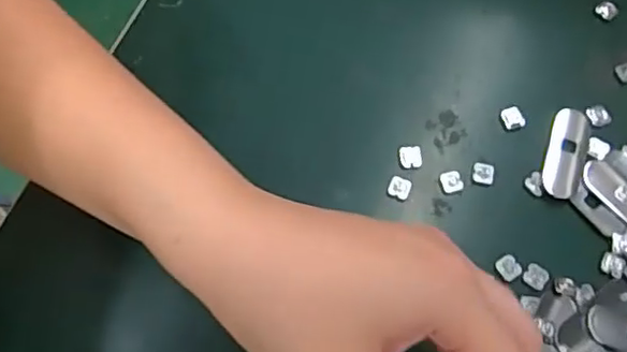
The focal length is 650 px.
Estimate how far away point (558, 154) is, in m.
0.326
